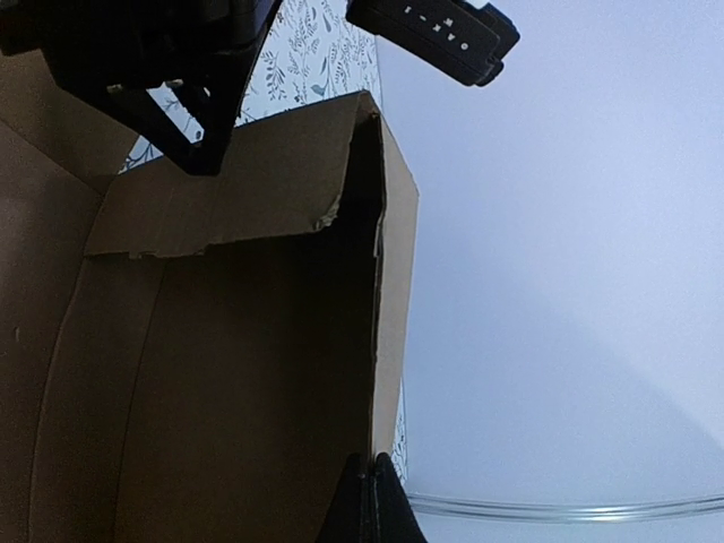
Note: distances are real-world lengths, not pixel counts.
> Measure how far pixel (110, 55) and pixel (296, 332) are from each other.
Roughly 5.8 in
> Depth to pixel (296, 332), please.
Roughly 7.4 in
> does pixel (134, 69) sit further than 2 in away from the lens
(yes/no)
Yes
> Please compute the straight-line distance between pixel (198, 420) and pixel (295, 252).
Roughly 4.3 in
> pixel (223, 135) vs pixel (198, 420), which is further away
Pixel (198, 420)
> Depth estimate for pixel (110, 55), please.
Roughly 2.9 in
